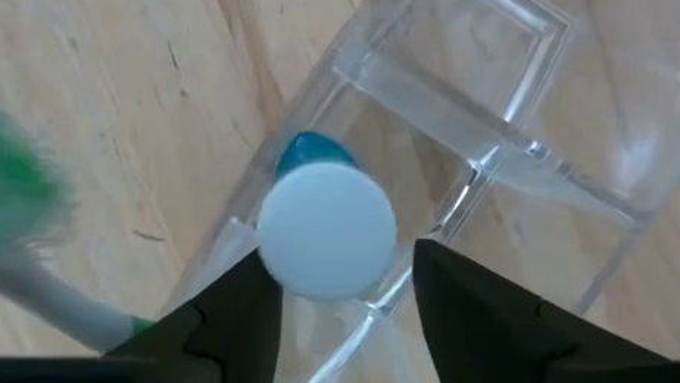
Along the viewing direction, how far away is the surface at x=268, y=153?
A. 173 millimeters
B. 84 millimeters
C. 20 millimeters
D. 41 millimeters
A. 173 millimeters
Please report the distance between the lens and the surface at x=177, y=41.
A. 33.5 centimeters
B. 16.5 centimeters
B. 16.5 centimeters
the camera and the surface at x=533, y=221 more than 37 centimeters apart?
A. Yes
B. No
B. No
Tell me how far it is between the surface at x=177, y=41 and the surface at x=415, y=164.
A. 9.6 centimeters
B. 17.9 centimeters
A. 9.6 centimeters
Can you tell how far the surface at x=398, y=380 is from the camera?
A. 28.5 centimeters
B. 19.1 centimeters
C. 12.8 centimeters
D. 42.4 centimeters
B. 19.1 centimeters
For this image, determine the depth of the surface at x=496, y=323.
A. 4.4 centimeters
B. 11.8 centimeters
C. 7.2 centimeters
C. 7.2 centimeters
